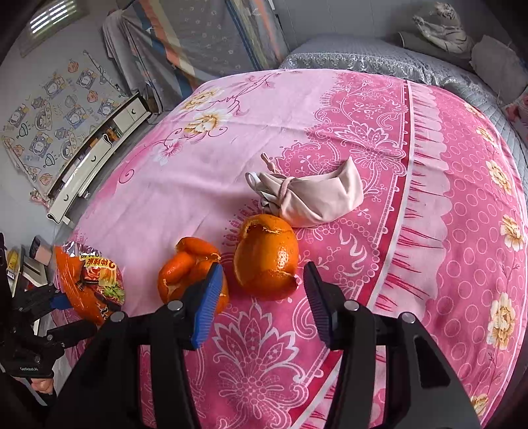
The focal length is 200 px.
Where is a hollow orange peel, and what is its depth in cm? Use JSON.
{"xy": [266, 253], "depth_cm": 12.0}
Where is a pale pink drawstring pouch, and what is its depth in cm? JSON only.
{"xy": [310, 200], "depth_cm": 14.6}
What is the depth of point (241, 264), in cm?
12.7
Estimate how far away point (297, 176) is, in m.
0.193
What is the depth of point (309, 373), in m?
0.100
